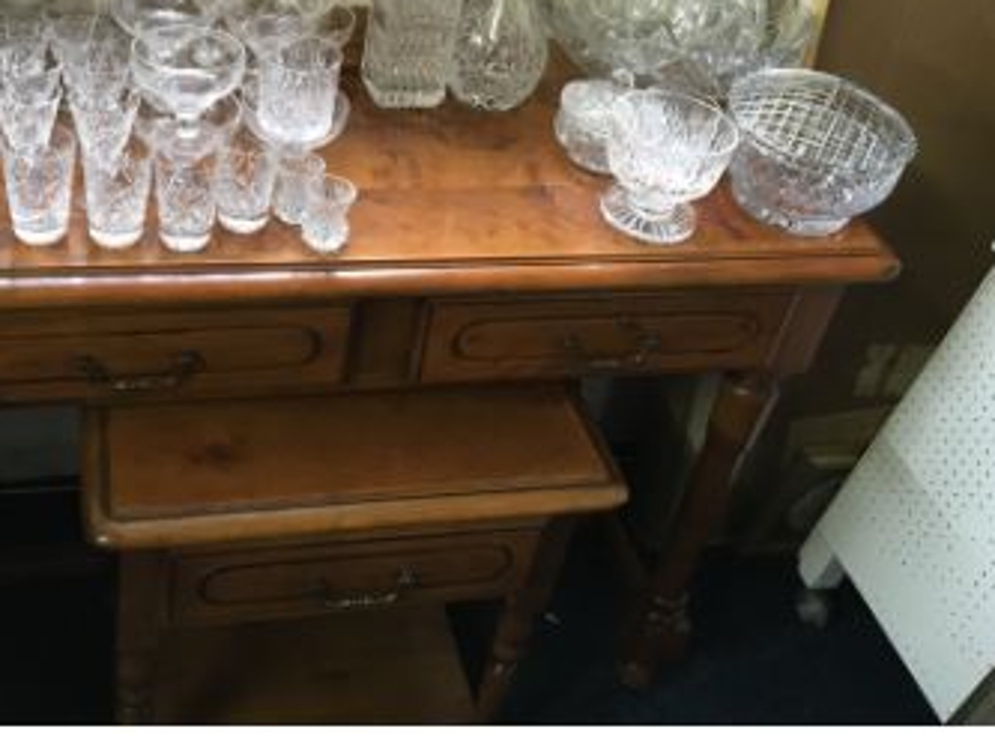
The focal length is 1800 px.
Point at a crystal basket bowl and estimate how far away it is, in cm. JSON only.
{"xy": [814, 150], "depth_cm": 195.9}
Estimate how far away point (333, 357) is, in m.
1.78
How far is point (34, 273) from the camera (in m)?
1.63
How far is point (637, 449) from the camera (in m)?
2.55
